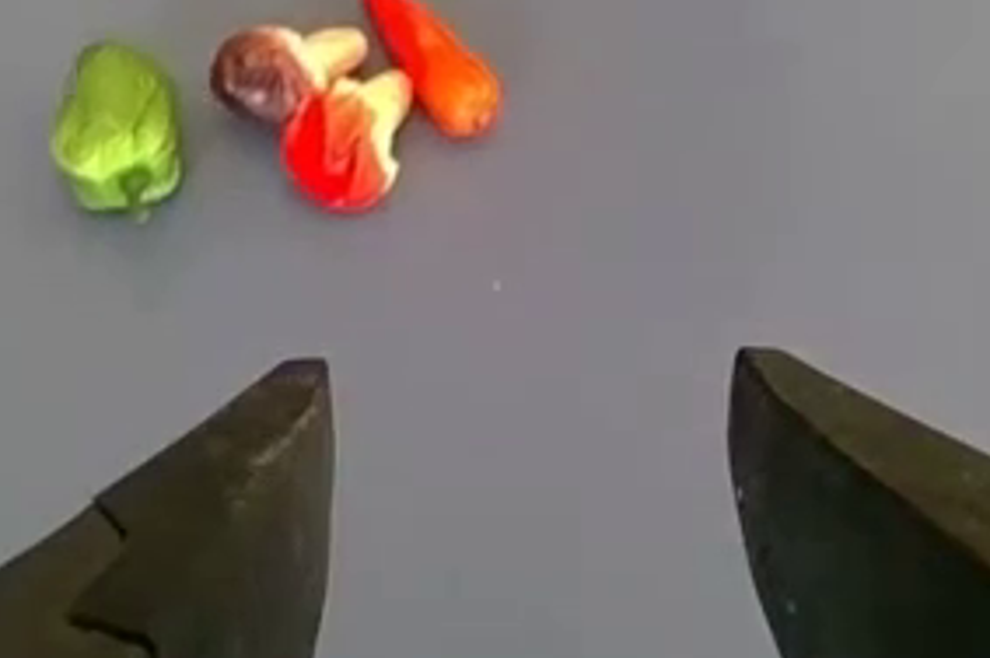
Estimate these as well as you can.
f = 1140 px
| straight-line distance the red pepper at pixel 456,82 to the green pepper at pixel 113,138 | 2.9 inches. |
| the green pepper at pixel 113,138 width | 1.0 inches. |
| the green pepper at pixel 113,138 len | 1.5 inches. |
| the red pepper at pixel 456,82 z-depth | 10.0 inches. |
